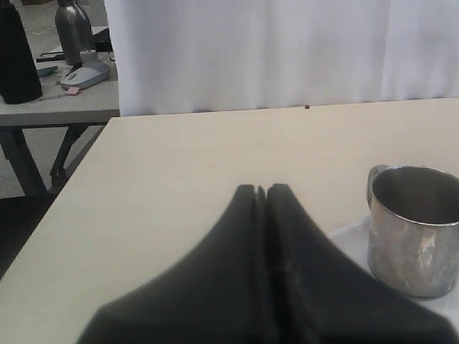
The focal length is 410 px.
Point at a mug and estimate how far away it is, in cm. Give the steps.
Position in the image: (423, 206)
Edges: (418, 296), (422, 167)
Apparent size = √((422 − 418)² + (296 − 167)²) = 129 px
Physical size ≈ 10.9 cm
Depth = focal length × physical size / apparent size = 410 × 10.9 / 129 = 34.6 cm
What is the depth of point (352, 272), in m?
0.07
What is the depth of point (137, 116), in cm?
72.5
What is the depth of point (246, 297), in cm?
6.1
